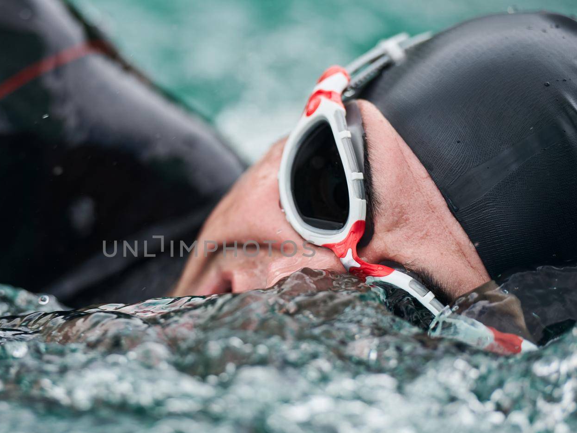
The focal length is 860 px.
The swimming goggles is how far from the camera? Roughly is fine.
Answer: Somewhere near 44 cm.
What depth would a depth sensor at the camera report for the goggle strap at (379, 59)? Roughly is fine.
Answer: That's 48 cm.
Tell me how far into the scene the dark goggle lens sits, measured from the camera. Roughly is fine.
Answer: Around 45 cm.
